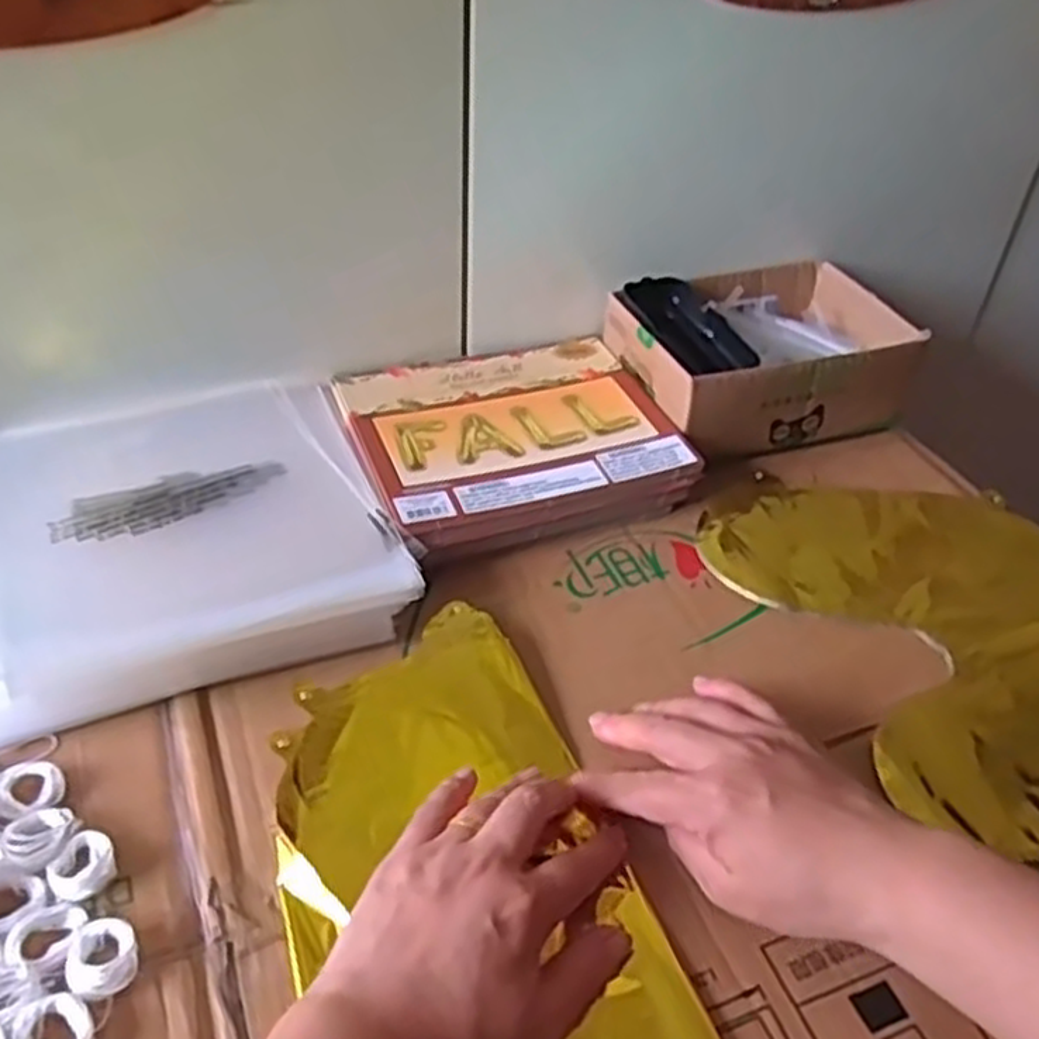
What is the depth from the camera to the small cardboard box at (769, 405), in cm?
69.3
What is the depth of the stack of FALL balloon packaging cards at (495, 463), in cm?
62.9
